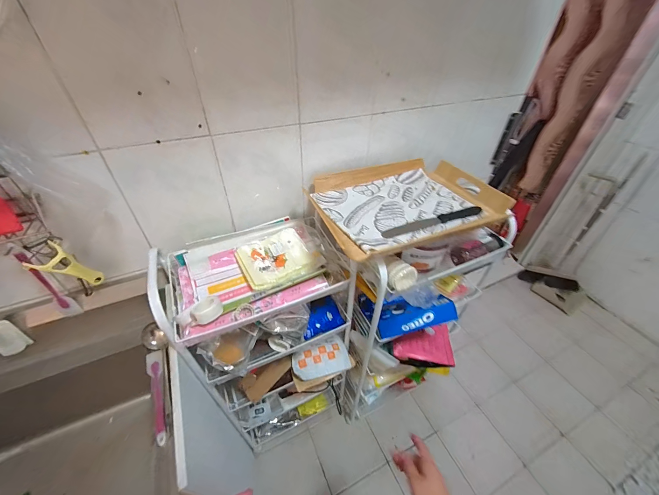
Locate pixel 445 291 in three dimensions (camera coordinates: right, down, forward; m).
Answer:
(0.350, 0.131, 0.833)

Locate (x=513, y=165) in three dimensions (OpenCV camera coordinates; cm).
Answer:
(121.6, -54.5, 183.5)

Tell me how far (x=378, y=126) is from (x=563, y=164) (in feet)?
4.733

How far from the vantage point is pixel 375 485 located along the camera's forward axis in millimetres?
1069

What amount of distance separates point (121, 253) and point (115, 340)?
262 millimetres

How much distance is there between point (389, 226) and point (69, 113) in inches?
24.58

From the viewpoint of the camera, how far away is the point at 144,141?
54.4cm

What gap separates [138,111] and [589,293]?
231.6 cm

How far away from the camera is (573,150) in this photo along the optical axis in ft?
4.914

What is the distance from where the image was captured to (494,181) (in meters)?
1.975

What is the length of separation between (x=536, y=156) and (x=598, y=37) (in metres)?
0.570

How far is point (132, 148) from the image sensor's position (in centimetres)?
54.1

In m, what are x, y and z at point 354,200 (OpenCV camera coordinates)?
(0.062, -0.120, 0.706)

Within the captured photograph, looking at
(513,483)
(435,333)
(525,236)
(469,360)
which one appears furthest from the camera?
(525,236)

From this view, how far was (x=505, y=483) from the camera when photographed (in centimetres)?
107.6

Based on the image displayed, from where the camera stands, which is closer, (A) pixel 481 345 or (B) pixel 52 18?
(B) pixel 52 18

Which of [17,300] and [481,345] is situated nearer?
[17,300]

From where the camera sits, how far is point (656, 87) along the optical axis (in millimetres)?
1196

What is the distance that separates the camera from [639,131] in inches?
51.22

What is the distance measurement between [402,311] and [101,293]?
761mm

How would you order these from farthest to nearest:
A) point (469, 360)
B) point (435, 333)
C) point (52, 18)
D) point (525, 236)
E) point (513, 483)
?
point (525, 236), point (469, 360), point (513, 483), point (435, 333), point (52, 18)

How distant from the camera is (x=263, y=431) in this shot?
1.108m

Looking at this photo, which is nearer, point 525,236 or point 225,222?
point 225,222
